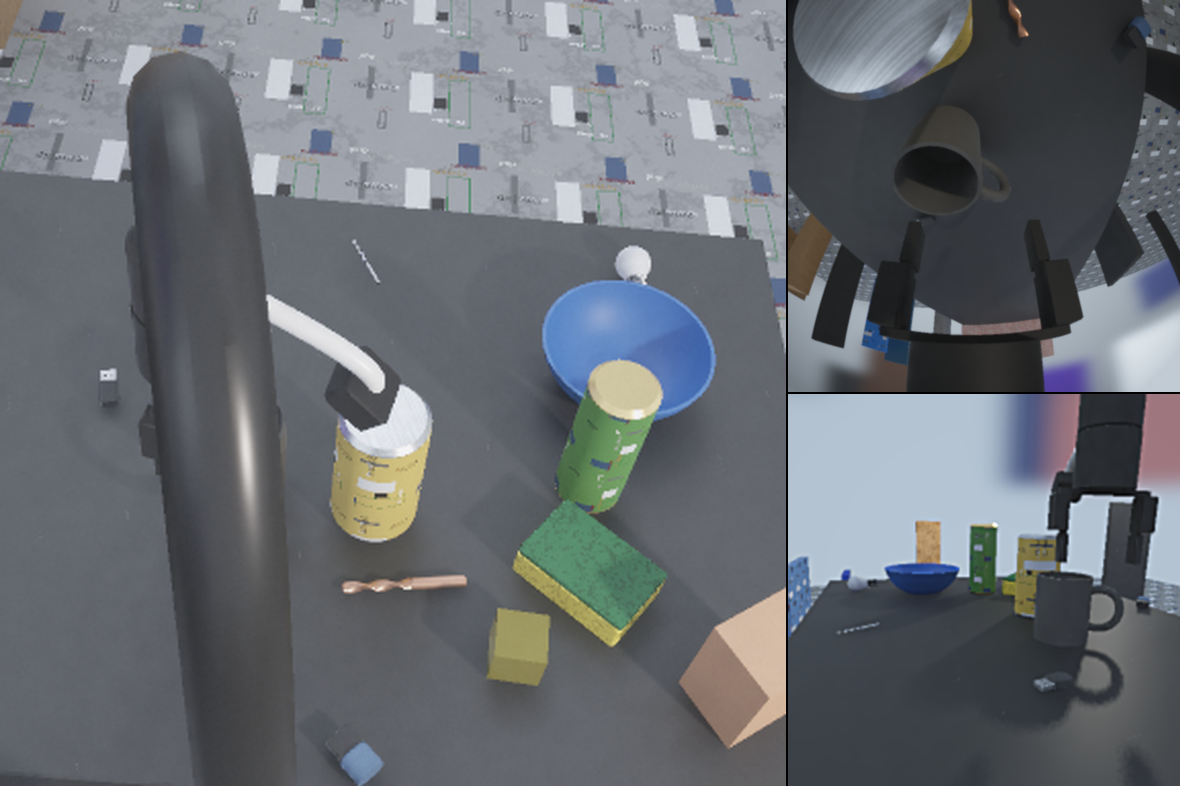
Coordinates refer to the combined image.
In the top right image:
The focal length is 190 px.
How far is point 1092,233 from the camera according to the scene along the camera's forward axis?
32.6 cm

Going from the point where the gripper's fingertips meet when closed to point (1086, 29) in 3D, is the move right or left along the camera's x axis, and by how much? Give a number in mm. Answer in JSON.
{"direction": "right", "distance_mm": 105}

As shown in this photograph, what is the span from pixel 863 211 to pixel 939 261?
188mm

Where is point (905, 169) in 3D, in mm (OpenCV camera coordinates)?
(-65, -22, 146)

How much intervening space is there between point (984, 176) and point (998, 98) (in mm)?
93

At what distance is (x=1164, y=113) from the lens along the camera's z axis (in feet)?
2.85

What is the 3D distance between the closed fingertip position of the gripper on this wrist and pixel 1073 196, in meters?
0.18

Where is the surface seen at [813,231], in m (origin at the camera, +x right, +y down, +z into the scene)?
(-1.513, 0.322, 1.171)

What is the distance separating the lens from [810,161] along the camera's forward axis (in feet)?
0.60

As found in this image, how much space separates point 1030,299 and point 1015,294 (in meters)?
0.12

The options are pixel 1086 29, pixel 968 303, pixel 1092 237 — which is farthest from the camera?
pixel 968 303

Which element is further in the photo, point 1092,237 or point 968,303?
point 968,303

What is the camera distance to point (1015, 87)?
153mm

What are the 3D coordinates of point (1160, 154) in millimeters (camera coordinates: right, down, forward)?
(1563, -365, 1124)

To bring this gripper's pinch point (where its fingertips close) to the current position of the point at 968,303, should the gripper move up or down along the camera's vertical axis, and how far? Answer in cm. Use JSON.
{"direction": "down", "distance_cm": 37.0}

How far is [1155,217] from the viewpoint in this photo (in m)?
1.59

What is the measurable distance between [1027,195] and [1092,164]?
0.320ft

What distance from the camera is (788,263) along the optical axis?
3.044 feet

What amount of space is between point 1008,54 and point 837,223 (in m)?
0.38

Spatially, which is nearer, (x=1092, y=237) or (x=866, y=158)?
(x=866, y=158)

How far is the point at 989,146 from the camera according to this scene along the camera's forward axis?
196 millimetres

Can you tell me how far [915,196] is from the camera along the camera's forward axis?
0.15m

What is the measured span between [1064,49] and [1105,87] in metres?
0.06

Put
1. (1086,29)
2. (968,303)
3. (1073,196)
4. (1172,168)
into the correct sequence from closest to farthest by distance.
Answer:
1. (1086,29)
2. (1073,196)
3. (968,303)
4. (1172,168)

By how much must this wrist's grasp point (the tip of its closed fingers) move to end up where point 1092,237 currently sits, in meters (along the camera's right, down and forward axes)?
(0.229, 0.060, 0.203)

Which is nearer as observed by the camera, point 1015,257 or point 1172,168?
point 1015,257

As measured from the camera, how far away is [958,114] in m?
0.15
